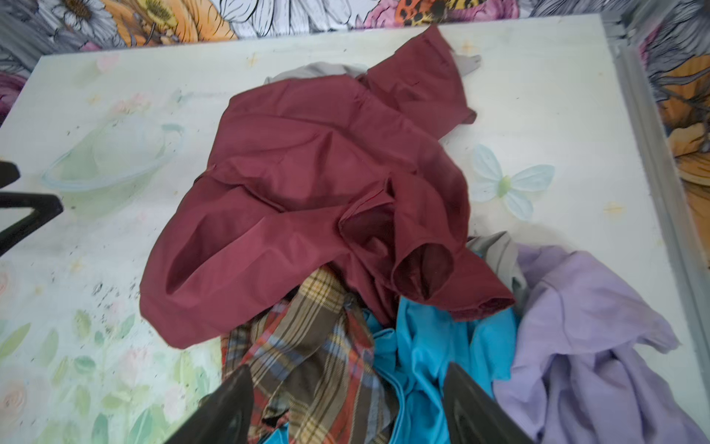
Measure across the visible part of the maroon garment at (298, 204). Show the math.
True span ≈ 28.8 cm
Opposite edges: (161, 233), (460, 171)
Span in the image = √((460 − 161)² + (233 − 171)²) = 305 px
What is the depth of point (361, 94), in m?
0.285
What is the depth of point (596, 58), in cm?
36.8
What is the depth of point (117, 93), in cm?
48.6
